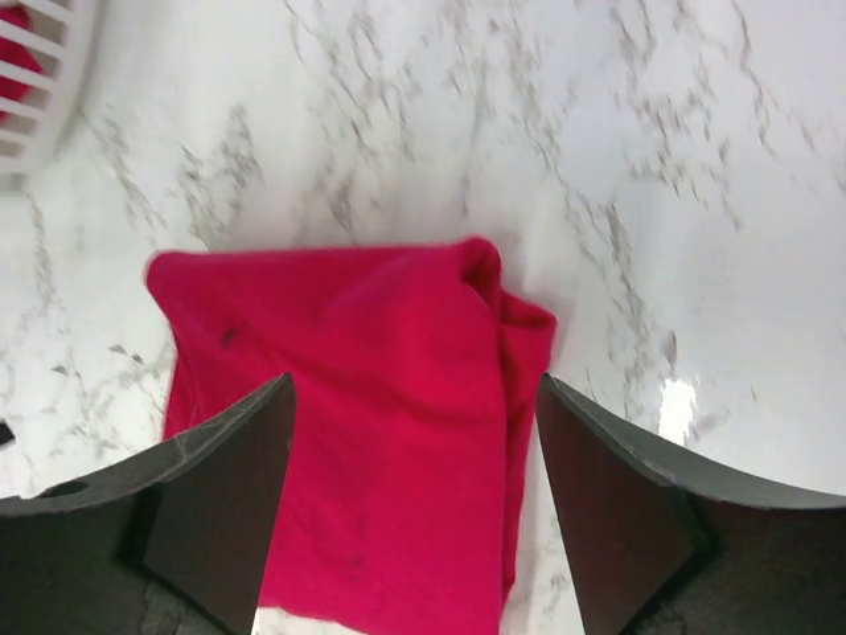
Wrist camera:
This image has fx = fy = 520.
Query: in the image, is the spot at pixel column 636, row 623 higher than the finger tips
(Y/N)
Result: N.
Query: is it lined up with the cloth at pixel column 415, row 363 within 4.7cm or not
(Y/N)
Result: N
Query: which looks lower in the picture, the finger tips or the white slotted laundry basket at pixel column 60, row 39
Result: The finger tips.
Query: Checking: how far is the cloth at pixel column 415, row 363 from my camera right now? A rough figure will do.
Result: 25cm.
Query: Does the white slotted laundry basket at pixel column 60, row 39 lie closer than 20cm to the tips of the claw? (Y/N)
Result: N
